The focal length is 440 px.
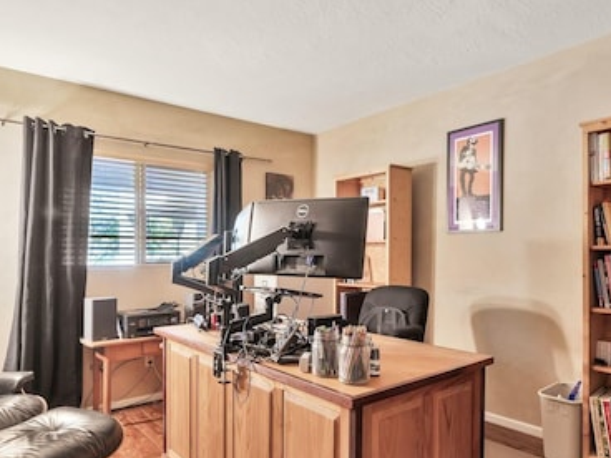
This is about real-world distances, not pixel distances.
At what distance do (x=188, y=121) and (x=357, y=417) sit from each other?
11.3 ft

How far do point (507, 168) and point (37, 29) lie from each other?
9.89 ft

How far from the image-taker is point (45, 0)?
251 centimetres

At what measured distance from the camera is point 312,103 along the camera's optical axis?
3.92m

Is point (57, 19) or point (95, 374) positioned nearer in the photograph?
point (57, 19)

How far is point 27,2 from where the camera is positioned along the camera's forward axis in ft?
8.31

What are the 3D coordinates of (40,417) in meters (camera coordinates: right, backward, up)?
(-1.28, -2.29, -0.94)

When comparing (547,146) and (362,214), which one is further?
(547,146)

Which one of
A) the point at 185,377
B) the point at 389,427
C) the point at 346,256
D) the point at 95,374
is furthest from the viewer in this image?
the point at 95,374

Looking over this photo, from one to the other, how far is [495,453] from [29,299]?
331 cm

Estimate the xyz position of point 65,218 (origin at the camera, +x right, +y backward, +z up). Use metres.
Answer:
(-1.74, -3.51, 0.06)

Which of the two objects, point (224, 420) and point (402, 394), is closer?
point (402, 394)

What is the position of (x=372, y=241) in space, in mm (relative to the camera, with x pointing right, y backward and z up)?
(590, -3677, -114)

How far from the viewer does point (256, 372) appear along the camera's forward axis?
1732mm

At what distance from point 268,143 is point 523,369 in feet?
10.4

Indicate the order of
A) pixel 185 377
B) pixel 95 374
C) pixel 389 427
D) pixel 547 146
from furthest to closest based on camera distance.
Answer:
pixel 95 374 → pixel 547 146 → pixel 185 377 → pixel 389 427

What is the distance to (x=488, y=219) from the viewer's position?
3.06 meters

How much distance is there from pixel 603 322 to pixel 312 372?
185 cm

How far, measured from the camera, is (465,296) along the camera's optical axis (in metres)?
3.21

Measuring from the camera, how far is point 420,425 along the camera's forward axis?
1.45 m

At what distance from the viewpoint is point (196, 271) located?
2323 mm

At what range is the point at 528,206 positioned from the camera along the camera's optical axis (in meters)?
2.83

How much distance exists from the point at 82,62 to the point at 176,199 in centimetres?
128
